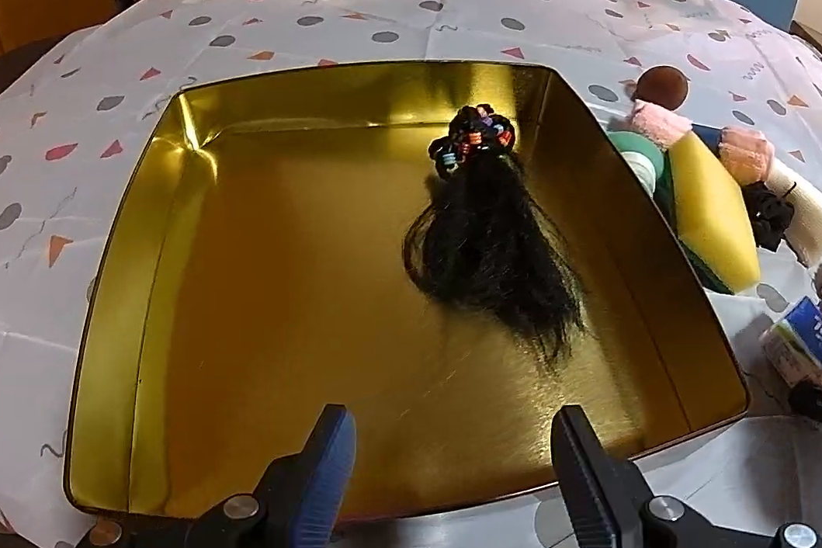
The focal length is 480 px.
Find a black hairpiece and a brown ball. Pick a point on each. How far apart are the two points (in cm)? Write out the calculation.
Black hairpiece: pixel (477, 247), depth ≈ 24.1 cm
Brown ball: pixel (663, 87), depth ≈ 39.4 cm
Difference across the image ≈ 25.4 cm
Depth difference = 39.4 - 24.1 = 15.3 cm
Total distance = √(difference across the image² + depth difference²) = √(25.4² + 15.3²) = 29.7 cm
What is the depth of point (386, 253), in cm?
26.5
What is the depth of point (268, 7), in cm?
47.7
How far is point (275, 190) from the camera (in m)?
0.29
